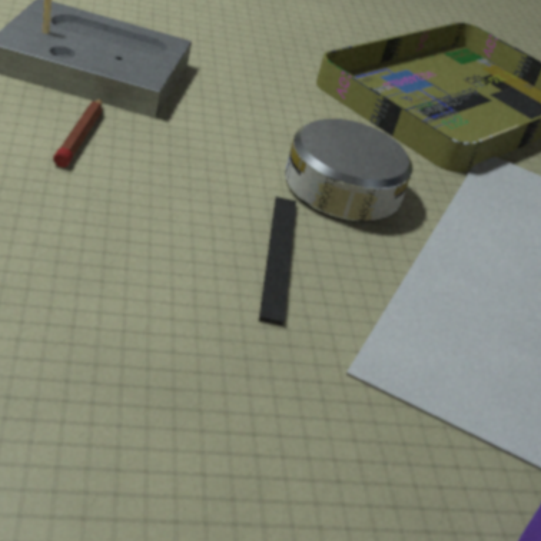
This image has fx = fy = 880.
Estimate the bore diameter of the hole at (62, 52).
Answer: 2 cm
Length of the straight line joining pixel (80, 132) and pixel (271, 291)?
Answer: 18 cm
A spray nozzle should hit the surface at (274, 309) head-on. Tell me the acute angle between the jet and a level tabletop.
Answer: 90 degrees
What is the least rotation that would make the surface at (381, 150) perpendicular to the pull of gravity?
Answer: 0 degrees
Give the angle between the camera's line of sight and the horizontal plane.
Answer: 37 degrees
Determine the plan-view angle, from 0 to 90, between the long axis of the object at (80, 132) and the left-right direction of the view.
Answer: 82 degrees
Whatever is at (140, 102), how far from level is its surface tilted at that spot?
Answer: 90 degrees
